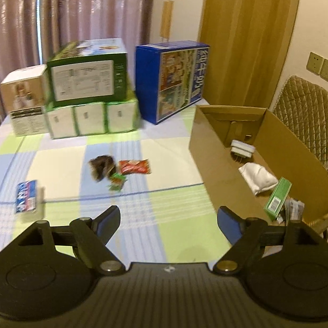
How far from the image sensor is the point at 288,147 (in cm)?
41.4

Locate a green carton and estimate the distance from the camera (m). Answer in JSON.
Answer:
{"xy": [278, 195], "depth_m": 0.346}

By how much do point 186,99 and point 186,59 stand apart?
0.503 ft

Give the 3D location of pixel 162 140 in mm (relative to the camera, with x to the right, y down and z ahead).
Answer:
(-4, -64, 540)

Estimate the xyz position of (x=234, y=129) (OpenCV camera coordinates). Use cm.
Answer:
(18.4, -9.1, 49.4)

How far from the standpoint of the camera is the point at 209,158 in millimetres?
389

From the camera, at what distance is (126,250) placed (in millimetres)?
311

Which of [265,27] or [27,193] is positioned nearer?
[27,193]

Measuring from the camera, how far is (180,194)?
16.26 inches

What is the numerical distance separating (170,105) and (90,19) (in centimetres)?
105.4

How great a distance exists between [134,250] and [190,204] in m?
0.15

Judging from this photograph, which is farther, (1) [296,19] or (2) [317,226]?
(1) [296,19]

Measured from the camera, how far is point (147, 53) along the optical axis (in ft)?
1.51

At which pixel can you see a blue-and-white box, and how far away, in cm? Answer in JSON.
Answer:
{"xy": [26, 197], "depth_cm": 32.4}

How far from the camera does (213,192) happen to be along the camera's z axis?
38.7 centimetres

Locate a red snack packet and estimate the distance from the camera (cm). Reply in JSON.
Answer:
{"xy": [135, 166], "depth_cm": 44.2}

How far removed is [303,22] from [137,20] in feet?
3.55

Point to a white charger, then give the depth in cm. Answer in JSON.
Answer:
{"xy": [242, 149], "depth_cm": 46.3}

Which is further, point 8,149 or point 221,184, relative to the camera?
point 8,149

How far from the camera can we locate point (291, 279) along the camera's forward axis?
1.80 inches

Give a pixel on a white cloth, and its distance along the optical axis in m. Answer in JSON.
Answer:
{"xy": [257, 178], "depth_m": 0.395}

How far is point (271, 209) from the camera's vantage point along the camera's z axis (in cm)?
32.1

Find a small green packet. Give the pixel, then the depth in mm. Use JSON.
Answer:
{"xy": [118, 182], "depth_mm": 407}
